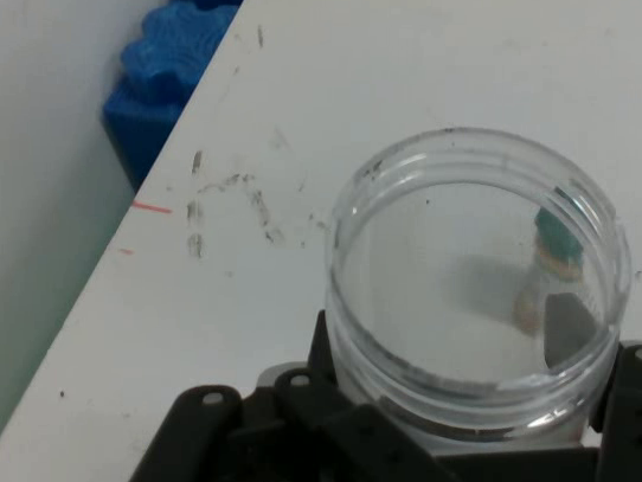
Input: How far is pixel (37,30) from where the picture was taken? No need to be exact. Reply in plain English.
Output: In this image, the depth of pixel (37,30) is roughly 61 cm.
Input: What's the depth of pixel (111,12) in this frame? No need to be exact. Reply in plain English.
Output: From where the picture was taken, pixel (111,12) is about 70 cm away.
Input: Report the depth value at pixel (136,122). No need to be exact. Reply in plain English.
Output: The distance from the camera to pixel (136,122) is 71 cm.
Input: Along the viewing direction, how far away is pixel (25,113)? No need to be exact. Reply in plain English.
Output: The distance between the lens and pixel (25,113) is 61 cm.
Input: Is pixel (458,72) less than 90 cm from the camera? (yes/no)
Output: yes
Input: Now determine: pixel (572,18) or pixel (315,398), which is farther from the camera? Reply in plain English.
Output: As for pixel (572,18) and pixel (315,398), the farther away is pixel (572,18).
